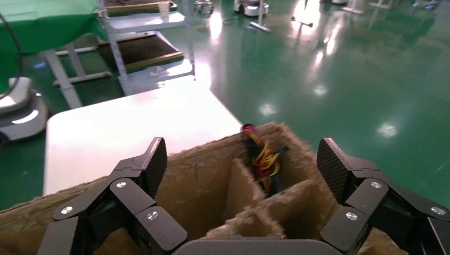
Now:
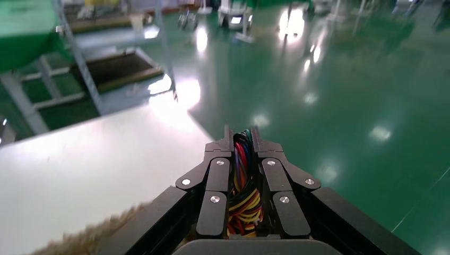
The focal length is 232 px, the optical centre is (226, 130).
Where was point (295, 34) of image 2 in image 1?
[311, 24]
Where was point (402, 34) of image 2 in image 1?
[419, 30]
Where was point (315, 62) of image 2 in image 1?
[328, 54]
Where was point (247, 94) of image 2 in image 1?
[260, 81]
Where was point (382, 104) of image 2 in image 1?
[390, 99]
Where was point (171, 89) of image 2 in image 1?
[191, 73]
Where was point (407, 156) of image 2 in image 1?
[407, 149]
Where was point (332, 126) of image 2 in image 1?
[339, 117]
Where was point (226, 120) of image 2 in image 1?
[239, 105]
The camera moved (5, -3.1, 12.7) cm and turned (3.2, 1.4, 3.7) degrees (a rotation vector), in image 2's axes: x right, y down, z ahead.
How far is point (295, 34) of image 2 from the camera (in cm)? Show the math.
Match in image 1: (311, 24)
Lens distortion: small
With the camera's turn undone = (311, 24) rotated by (-3.2, -1.4, -3.7) degrees = (296, 35)
Shift in x = 296 - 295 = 1 px, too small to triangulate
Depth: about 384.8 cm
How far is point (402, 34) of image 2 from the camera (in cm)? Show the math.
Match in image 1: (419, 30)
Lens distortion: small
With the camera's turn undone = (419, 30) rotated by (-3.2, -1.4, -3.7) degrees = (399, 35)
Shift in x = 399 - 402 = -3 px, too small to triangulate
Depth: about 377.6 cm
